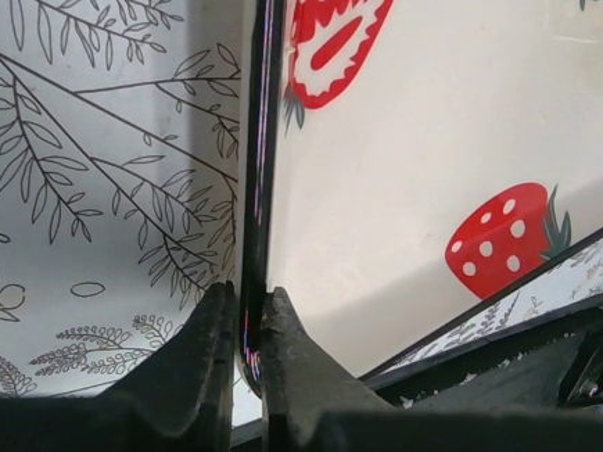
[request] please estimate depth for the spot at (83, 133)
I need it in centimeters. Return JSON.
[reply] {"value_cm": 11.0}
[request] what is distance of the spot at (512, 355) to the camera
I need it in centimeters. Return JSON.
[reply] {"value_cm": 32.5}
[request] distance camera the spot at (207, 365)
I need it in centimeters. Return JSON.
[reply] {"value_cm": 8.9}
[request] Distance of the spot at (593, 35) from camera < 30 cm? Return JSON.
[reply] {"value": true}
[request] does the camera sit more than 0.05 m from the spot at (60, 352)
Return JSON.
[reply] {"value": true}
